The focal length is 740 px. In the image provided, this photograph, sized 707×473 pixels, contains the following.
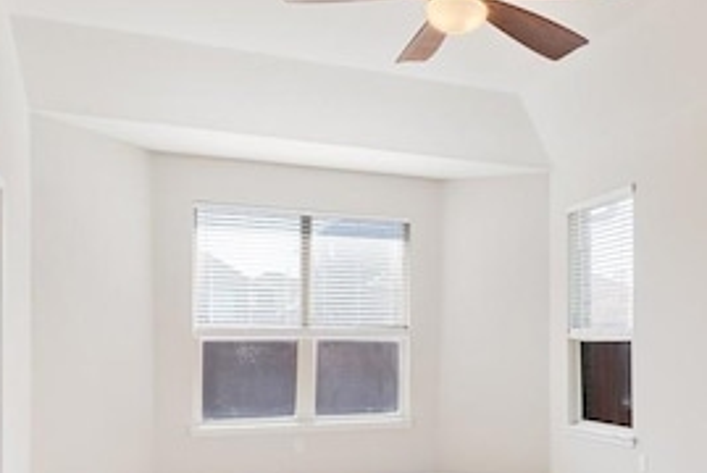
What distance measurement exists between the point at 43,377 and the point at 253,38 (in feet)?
7.92

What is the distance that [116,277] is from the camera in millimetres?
5395

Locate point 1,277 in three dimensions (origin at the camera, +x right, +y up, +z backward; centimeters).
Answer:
(-173, -24, -406)

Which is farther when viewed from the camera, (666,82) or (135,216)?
(135,216)

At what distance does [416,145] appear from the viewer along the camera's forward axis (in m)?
5.45

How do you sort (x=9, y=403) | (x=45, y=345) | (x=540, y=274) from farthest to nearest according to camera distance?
1. (x=540, y=274)
2. (x=45, y=345)
3. (x=9, y=403)

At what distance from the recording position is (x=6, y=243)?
414 cm

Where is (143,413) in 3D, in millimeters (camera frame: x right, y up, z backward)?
(-1475, -1300, -5466)

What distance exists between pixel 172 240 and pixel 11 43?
1.72 m

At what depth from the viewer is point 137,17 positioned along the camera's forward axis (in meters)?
4.48

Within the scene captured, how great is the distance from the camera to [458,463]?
5.92 m

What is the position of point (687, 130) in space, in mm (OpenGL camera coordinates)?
(1993, 627, -4317)

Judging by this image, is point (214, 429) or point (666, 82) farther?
point (214, 429)

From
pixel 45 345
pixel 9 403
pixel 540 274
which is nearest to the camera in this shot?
pixel 9 403

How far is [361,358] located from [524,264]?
155cm

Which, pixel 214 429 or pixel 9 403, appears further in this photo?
pixel 214 429

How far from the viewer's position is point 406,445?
19.6 feet

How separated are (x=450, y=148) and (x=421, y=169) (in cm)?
50

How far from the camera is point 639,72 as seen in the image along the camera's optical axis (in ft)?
14.5

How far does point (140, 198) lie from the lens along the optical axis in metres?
5.67

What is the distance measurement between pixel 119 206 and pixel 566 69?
3.14m

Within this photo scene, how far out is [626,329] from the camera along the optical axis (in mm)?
4856

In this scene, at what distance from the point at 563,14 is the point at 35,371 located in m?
3.74
